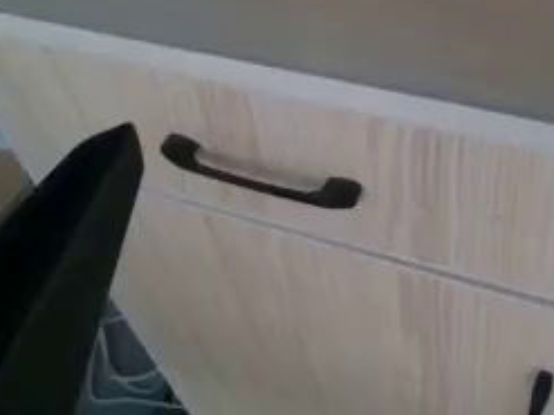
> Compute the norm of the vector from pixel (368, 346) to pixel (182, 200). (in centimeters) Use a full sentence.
As the crow flies, pixel (368, 346) to pixel (182, 200) is 20.5 cm.
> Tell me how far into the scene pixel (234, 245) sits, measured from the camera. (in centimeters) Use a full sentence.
In camera coordinates, pixel (234, 245) has a depth of 56.1 cm.
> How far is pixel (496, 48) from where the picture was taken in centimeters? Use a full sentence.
In this image, the depth of pixel (496, 48) is roughly 37.6 cm.
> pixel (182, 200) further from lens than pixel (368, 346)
no
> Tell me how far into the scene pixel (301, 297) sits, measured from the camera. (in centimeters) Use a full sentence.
Measured from the camera, pixel (301, 297) is 59.0 cm away.
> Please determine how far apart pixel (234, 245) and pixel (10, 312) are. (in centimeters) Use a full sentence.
Pixel (10, 312) lies at a distance from pixel (234, 245) of about 47.6 cm.
